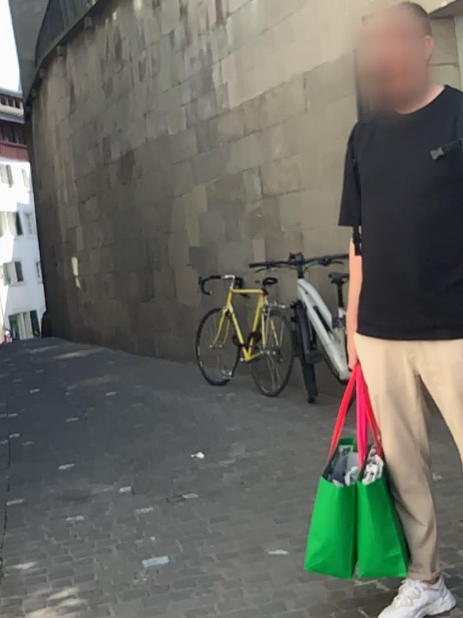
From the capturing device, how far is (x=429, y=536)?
327 cm

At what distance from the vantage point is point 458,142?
2931mm

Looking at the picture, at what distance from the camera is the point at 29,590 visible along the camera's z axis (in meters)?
4.07

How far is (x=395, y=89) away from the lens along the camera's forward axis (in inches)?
119

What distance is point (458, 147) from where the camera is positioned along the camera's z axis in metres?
2.93

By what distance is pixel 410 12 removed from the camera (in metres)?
3.08

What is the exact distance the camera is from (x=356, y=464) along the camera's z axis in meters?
3.26

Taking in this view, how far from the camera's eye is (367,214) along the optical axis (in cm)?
310

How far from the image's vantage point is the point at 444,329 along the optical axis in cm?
300
